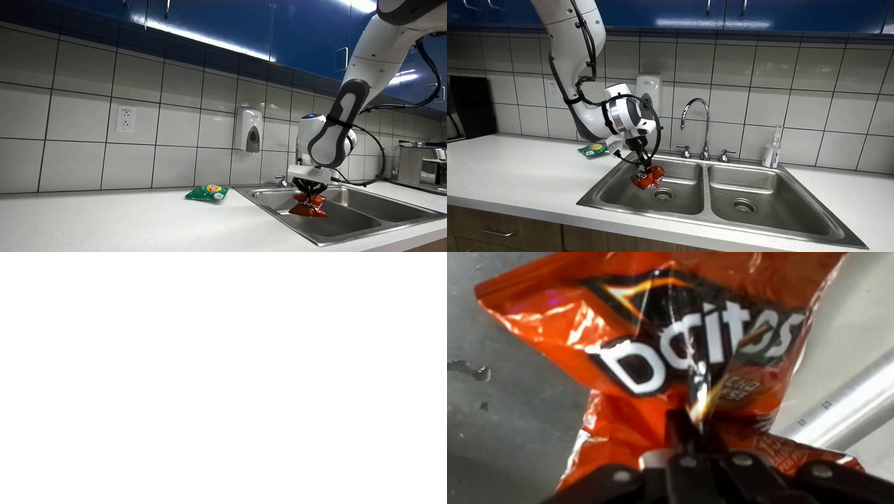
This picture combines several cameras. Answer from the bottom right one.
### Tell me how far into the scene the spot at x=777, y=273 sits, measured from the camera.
I'd estimate 13.9 centimetres.

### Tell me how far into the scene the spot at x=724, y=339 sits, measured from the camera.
I'd estimate 13.9 centimetres.

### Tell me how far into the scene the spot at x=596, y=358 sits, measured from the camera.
I'd estimate 14.3 centimetres.

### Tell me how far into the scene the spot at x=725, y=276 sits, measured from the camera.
I'd estimate 13.6 centimetres.

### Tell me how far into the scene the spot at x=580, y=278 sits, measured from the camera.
I'd estimate 13.7 centimetres.

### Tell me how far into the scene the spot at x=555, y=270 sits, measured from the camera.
I'd estimate 14.0 centimetres.

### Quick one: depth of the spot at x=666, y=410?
The spot at x=666, y=410 sits about 15.5 centimetres away.

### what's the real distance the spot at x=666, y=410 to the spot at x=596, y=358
Roughly 2.9 centimetres.

